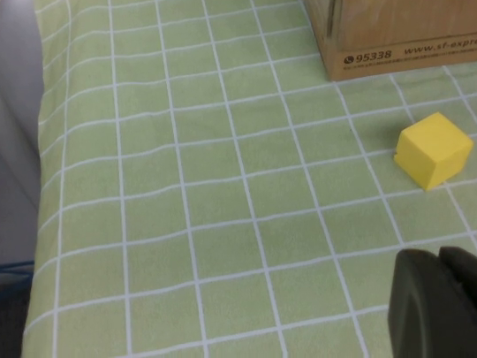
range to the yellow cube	0.380 meters
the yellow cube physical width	0.047 meters
